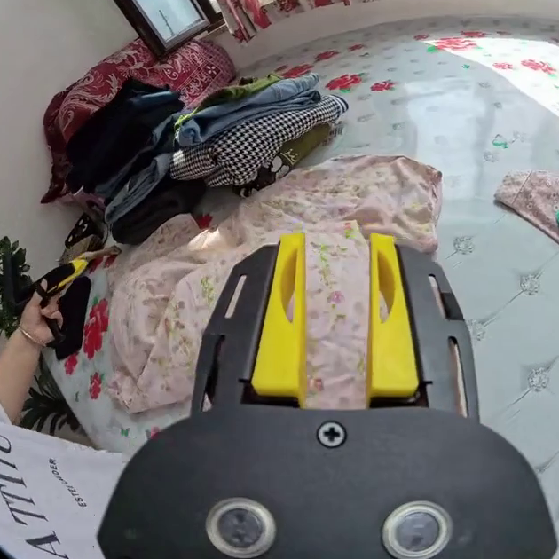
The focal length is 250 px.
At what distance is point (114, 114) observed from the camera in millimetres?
493

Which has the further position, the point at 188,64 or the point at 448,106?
the point at 188,64

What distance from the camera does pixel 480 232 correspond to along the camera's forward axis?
0.310 meters

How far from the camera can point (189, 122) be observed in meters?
0.375

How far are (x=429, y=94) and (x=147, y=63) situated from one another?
4.833 ft

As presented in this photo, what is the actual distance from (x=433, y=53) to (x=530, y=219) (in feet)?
2.812

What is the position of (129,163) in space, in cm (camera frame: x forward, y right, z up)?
(61.5, -45.1, 31.4)

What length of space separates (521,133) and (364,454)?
0.680m

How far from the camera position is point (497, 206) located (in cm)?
30.6

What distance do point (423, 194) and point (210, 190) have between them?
1.989 feet

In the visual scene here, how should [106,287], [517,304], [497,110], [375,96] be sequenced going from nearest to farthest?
[517,304] < [497,110] < [375,96] < [106,287]

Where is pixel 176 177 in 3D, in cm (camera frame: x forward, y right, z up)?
(61.9, -29.1, 26.7)

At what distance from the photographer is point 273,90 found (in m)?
0.423

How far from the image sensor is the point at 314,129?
0.537 meters

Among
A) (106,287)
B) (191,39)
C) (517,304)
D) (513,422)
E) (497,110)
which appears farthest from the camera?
(191,39)

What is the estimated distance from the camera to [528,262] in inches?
9.92

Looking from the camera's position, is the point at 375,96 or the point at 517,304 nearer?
the point at 517,304

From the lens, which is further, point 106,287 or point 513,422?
point 106,287

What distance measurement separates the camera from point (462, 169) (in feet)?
1.197

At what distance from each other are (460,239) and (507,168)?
0.210 m

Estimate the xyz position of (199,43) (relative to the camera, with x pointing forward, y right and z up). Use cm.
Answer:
(112.1, -60.9, 148.3)

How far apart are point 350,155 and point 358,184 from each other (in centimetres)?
10.3

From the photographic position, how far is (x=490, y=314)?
263 mm
